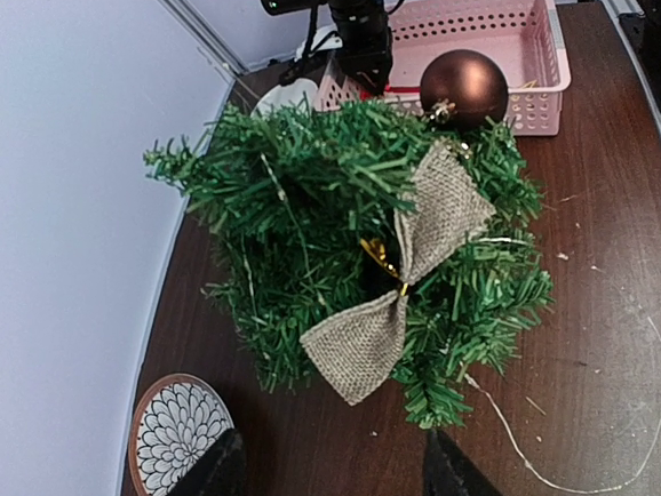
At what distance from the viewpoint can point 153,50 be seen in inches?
23.49

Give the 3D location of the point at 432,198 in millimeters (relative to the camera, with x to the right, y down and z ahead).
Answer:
(41, -20, 149)

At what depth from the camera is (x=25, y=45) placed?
1.264 ft

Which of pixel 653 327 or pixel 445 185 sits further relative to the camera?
pixel 653 327

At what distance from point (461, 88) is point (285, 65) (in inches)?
23.29

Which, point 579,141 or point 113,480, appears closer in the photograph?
point 579,141

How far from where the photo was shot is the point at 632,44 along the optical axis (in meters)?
0.355

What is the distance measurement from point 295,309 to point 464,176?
0.326ft

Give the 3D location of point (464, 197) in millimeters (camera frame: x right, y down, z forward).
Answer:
(53, -20, 145)

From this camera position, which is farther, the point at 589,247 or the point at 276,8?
the point at 276,8

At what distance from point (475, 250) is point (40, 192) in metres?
0.553

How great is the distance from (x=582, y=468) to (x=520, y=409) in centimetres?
8.1

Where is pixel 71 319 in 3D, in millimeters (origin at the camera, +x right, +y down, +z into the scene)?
(-378, 104, 469)

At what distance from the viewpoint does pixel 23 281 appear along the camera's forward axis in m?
0.408

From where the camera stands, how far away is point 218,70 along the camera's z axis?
746mm

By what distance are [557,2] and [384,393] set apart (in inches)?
26.27

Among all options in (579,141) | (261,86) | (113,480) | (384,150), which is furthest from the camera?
(261,86)

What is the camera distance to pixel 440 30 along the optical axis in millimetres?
487

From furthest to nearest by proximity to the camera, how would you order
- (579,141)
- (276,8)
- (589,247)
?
(276,8)
(579,141)
(589,247)

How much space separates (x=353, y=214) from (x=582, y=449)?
297 millimetres

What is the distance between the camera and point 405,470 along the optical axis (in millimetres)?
316

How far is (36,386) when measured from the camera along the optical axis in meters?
0.406

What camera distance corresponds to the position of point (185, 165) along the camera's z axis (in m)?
0.140
